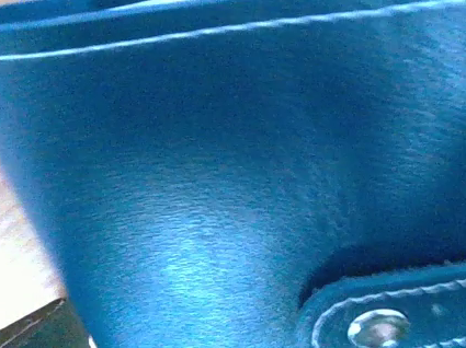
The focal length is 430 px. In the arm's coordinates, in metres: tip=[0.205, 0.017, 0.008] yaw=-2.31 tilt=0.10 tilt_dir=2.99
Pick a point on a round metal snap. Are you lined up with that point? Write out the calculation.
Round metal snap: at (375, 329)
Going straight down, the gripper lands at: (285, 320)
Offset right in the image ≈ 0.014 m
Offset up in the image ≈ 0.021 m (measured parallel to the ground, though from here the point appears below the landing spot)
Image right, in the arm's axes = (cos(yaw), sin(yaw)) = (cos(-2.31), sin(-2.31)) = (-0.674, -0.739)
Image up, in the arm's axes = (-sin(yaw), cos(yaw)) = (0.739, -0.674)
Move = offset right * image right + offset up * image up = 0.014 * (-0.674, -0.739) + 0.021 * (0.739, -0.674) = (0.006, -0.025) m
Target = tip + move = (0.205, 0.017) + (0.006, -0.025) = (0.211, -0.008) m
Distance to move = sqrt(0.006^2 + (-0.025)^2) = 0.026 m
Lined up (within 0.02 m)? 0.026 >= 0.02, so no
